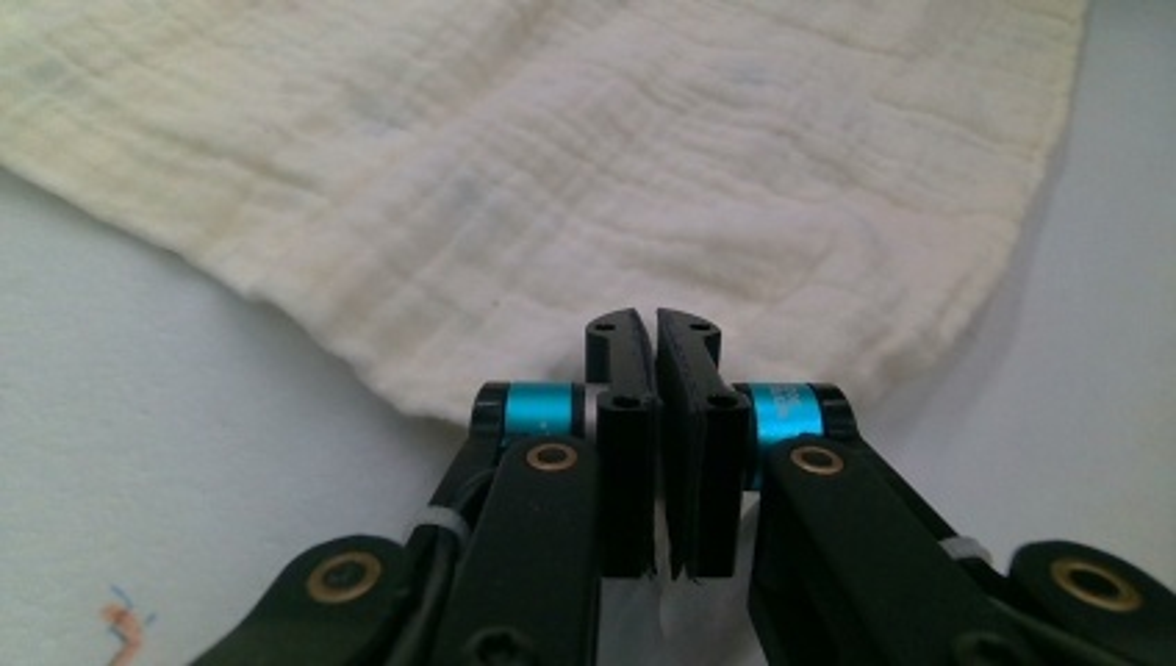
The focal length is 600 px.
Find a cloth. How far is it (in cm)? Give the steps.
Location: (622, 167)
Edges: (90, 210), (1027, 210)
Size in the image = 1027 - 90 = 937 px
Real size ~ 22.4 cm
Depth = focal length * real size / size in the image = 600 * 22.4 / 937 = 14.3 cm
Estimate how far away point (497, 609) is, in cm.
5.0
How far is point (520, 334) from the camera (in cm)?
12.4
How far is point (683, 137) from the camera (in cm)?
15.6
